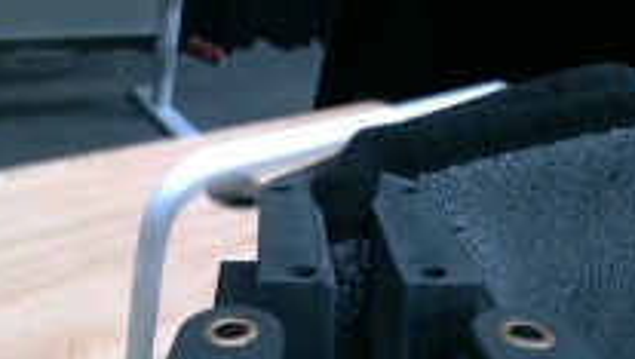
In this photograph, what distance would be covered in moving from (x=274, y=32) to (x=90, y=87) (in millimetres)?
869

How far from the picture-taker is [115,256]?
41.4 cm

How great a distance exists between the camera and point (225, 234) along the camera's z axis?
458mm

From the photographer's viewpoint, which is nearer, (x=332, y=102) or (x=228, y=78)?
(x=332, y=102)

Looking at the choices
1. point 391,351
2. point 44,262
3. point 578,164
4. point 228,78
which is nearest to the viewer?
point 391,351

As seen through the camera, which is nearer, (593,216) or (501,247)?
(501,247)

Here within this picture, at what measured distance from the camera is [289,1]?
2.565m

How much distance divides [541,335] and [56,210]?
1.365 ft

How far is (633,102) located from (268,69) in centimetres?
231.7

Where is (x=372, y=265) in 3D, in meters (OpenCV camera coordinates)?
(0.008, 0.012, 0.096)

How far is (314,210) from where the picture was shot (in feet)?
0.315

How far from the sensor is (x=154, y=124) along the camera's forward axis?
6.079ft

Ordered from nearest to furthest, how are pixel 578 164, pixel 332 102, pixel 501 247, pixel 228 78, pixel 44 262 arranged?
1. pixel 501 247
2. pixel 578 164
3. pixel 44 262
4. pixel 332 102
5. pixel 228 78

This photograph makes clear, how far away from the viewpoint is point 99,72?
206.4 cm

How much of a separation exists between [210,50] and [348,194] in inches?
90.59

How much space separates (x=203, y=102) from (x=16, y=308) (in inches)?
69.36

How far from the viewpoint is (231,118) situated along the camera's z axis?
2039mm

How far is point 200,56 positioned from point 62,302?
6.748 ft

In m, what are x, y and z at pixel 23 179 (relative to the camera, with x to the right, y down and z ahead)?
(-0.210, 0.000, 0.460)

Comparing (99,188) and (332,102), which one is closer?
(99,188)

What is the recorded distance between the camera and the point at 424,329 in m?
0.078

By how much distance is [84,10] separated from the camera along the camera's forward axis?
1.668m

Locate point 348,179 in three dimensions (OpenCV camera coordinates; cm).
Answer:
(0.5, 0.0, 10.8)
